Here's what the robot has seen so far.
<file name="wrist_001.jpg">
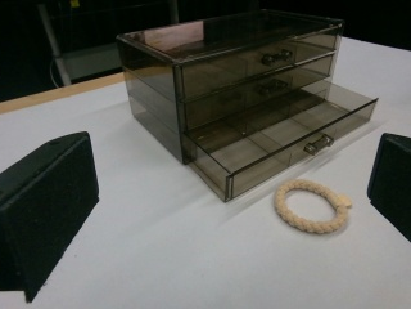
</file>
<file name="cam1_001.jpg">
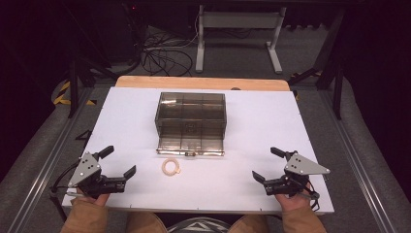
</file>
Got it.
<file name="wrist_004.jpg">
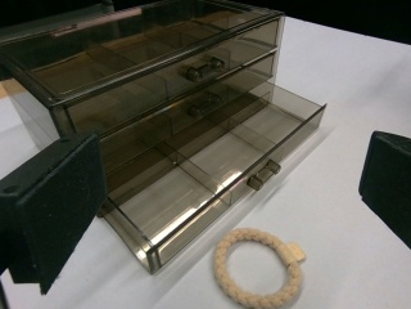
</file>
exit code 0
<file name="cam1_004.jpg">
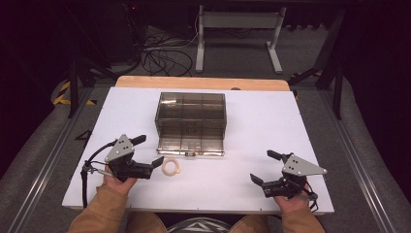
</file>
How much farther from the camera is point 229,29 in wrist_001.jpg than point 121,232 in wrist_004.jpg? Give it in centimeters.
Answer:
16.9cm.
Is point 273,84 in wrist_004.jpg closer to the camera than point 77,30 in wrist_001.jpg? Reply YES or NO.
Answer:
YES.
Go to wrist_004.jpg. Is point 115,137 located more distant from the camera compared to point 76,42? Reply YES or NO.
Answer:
NO.
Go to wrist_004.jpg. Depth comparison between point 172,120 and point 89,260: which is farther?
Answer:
Point 172,120.
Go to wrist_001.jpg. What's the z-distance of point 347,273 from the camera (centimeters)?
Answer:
About 18.4cm.
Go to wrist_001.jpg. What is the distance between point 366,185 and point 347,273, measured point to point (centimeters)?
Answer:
About 9.9cm.
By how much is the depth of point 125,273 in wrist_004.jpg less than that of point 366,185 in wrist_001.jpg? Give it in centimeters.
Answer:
5.9cm.
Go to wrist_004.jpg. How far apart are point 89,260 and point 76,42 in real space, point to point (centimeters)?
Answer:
About 19.5cm.
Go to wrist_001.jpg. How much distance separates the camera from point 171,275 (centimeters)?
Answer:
About 19.1cm.
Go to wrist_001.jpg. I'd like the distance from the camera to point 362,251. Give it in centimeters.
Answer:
About 19.7cm.
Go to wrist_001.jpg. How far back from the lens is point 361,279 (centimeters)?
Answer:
About 18.0cm.
